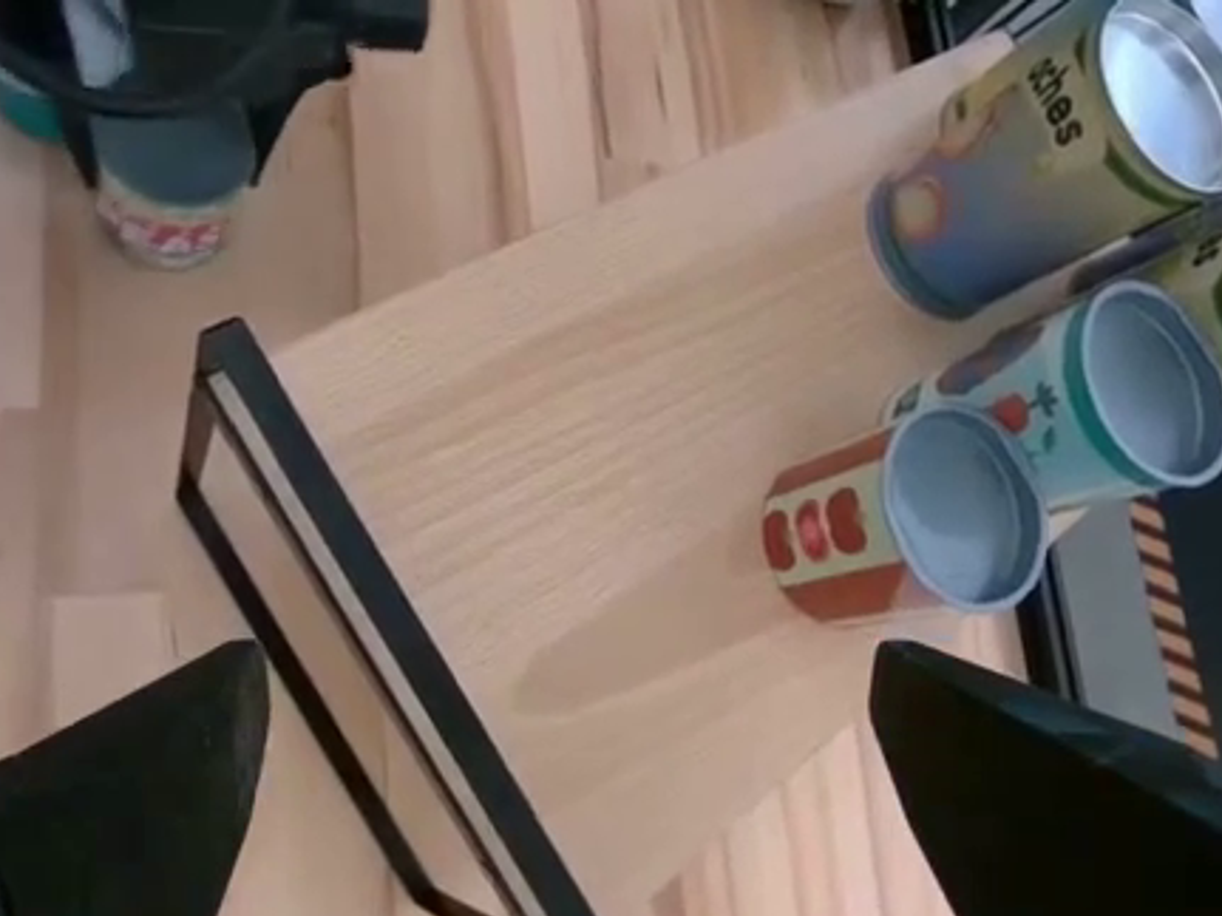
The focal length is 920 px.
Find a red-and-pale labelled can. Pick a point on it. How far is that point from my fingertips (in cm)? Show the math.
Where the fingertips would meet: at (586, 673), depth: about 10.9 cm
Red-and-pale labelled can: at (905, 520), depth: about 26.7 cm
Forward = object depth - fingertip depth = 26.7 - 10.9 = 15.8 cm
Right of the fingertips: about 10.9 cm
Down from the fingertips: about -1.8 cm
Straight-line distance = sqrt(forward^2 + right^2 + down^2) = sqrt(15.8^2 + 10.9^2 + (-1.8)^2) = 19.3 cm
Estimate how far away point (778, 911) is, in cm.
45.0
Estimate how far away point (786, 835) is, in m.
0.461
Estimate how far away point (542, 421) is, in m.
0.292
